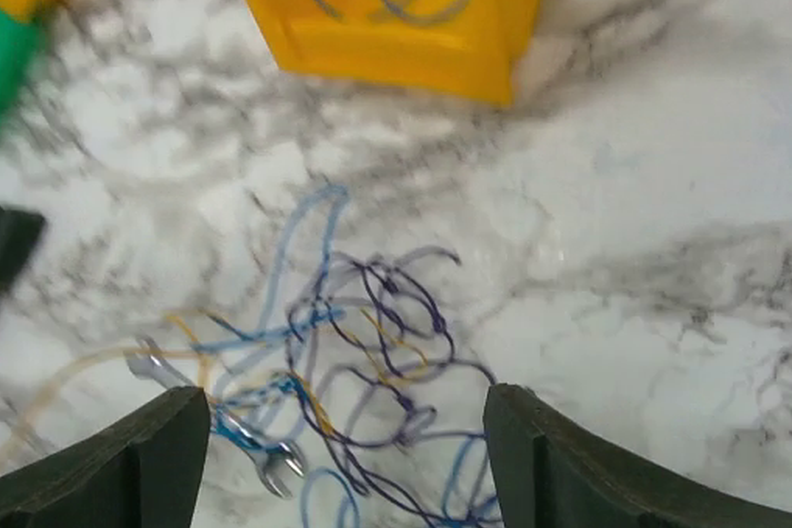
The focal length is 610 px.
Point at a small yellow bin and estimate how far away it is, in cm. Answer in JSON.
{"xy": [436, 16], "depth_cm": 27.5}
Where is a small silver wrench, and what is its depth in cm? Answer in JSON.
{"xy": [145, 363], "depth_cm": 38.2}
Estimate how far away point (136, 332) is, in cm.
38.8
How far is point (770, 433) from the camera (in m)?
0.211
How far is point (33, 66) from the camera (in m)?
0.454
